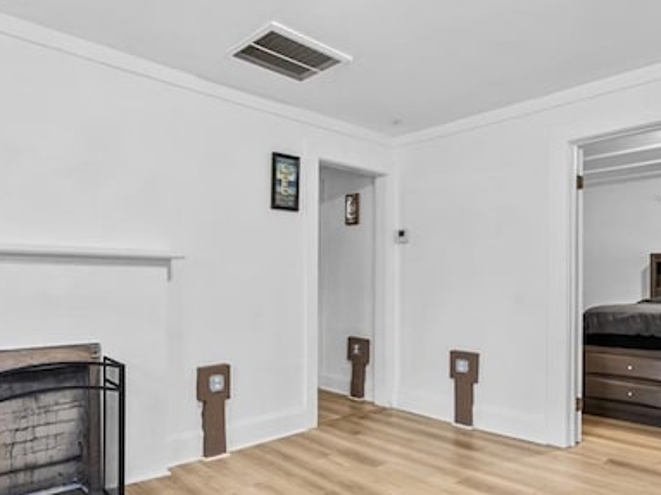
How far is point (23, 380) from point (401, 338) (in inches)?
117

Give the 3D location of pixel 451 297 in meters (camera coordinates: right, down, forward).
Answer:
(0.94, 0.41, 4.06)

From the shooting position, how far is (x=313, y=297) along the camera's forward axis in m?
3.68

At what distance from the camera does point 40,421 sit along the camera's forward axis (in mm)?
2292

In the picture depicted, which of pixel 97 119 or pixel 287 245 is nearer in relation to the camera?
pixel 97 119

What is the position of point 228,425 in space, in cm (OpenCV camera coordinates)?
(-66, 115, 311)

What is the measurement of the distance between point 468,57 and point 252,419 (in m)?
2.57

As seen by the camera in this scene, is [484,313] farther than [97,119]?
Yes

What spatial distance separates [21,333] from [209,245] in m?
1.20

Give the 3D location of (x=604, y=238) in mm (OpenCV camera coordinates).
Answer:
(3702, -82, 7282)

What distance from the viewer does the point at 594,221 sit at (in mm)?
7423

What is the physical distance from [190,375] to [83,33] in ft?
6.41

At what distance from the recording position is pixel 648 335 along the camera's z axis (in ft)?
13.6

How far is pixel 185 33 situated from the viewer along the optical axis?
257 cm

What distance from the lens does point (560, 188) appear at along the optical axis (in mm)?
3541

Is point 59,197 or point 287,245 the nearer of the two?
point 59,197

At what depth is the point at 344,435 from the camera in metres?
3.50

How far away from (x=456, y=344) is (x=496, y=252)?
0.77 metres

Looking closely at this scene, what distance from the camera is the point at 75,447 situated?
243 centimetres

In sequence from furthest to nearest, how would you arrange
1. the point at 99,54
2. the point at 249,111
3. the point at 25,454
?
1. the point at 249,111
2. the point at 99,54
3. the point at 25,454

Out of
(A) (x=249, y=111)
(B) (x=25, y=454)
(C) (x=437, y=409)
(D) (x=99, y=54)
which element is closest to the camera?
(B) (x=25, y=454)

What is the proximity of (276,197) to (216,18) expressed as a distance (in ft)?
4.27

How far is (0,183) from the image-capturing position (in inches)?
89.2
